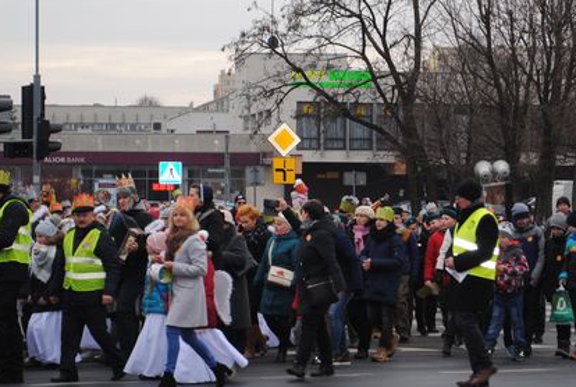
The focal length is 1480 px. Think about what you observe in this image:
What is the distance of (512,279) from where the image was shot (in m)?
17.0

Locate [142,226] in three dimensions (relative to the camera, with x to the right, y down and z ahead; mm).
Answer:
(-1611, 362, 16493)

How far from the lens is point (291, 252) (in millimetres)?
17375

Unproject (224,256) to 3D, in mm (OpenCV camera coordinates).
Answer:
(-682, 683, 16034)

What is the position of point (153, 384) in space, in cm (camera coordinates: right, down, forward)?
(-133, 189, 1474)

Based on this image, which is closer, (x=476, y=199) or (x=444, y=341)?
(x=476, y=199)

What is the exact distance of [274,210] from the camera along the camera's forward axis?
1840cm

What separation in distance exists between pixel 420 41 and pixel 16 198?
32355mm

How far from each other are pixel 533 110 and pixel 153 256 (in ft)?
99.7

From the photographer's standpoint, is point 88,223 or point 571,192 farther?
point 571,192

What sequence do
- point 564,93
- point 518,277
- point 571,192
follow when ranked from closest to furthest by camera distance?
point 518,277 < point 564,93 < point 571,192

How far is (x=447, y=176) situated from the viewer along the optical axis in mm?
49019

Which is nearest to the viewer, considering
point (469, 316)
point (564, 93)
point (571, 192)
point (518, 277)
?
point (469, 316)

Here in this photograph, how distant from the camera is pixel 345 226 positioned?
20765 millimetres

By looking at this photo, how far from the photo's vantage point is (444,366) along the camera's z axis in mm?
16649

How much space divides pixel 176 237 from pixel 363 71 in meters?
35.1

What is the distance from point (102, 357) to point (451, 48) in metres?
29.5

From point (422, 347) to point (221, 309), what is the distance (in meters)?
5.31

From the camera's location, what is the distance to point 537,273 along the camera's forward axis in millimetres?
18078

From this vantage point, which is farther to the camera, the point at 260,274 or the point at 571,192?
the point at 571,192

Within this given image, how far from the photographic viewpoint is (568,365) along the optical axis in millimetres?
16828

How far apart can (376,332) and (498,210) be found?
47.3ft

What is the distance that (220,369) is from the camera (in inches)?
557
